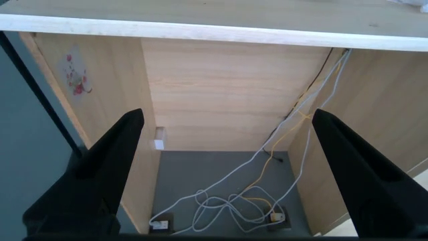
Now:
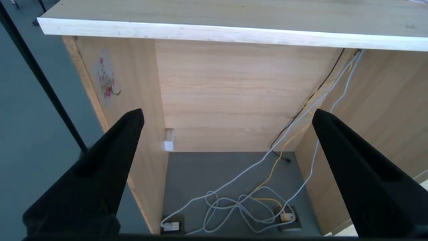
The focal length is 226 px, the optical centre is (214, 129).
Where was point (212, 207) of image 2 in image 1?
[202, 206]
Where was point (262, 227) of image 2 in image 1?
[251, 227]
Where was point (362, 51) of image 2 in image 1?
[350, 50]
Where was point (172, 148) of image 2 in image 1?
[162, 147]
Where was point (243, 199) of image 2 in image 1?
[233, 198]
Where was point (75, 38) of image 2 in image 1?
[34, 34]
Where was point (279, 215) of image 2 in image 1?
[268, 215]
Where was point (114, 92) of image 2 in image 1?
[86, 90]
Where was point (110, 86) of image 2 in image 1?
[80, 84]
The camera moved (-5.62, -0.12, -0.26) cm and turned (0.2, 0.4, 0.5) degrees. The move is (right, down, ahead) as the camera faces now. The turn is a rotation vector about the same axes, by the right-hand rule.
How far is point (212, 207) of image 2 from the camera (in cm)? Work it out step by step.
In image 1: (202, 206)
Lens distortion: small
Corrected for the turn = (202, 206) rotated by (-0.2, -0.4, -0.5) degrees = (201, 207)
Shift in x = 201 - 212 = -11 px
Pixels from centre = 201 - 214 = -13 px
Depth = (focal length * move right - pixels from centre * move ahead) / shift = (226 * (-5.62) - (-13) * (-0.26)) / (-11) = (-1270.12 - 3.38) / (-11) = -1273.5 / (-11) = 115.8 cm
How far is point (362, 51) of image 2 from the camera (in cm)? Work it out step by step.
In image 1: (350, 50)
Lens distortion: small
Corrected for the turn = (350, 50) rotated by (-0.2, -0.4, -0.5) degrees = (347, 50)
Shift in x = 347 - 362 = -15 px
Pixels from centre = 347 - 214 = 133 px
Depth = (focal length * move right - pixels from centre * move ahead) / shift = (226 * (-5.62) - 133 * (-0.26)) / (-15) = (-1270.12 - (-34.58)) / (-15) = -1235.54 / (-15) = 82.4 cm
